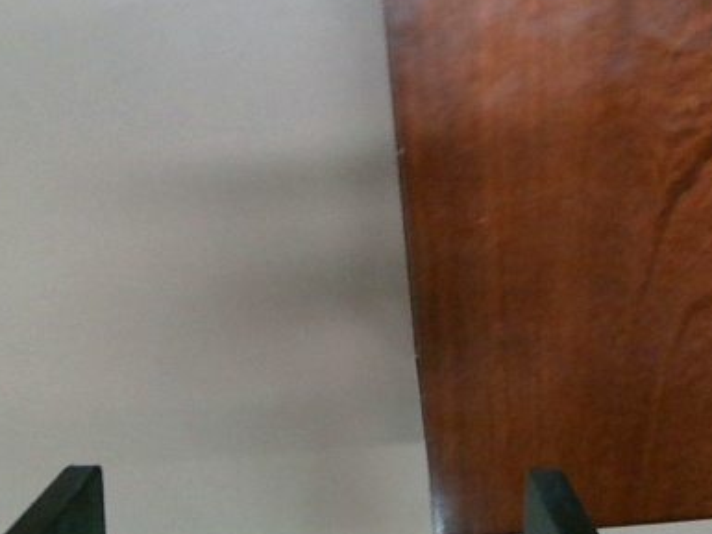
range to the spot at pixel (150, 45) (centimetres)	51.8
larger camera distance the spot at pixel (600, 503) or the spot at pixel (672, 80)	spot at pixel (600, 503)
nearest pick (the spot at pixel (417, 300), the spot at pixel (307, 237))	spot at pixel (417, 300)
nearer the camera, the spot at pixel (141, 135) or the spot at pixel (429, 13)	spot at pixel (429, 13)
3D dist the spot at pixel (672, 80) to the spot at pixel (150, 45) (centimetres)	36.4
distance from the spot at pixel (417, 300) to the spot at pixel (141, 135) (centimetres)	29.0
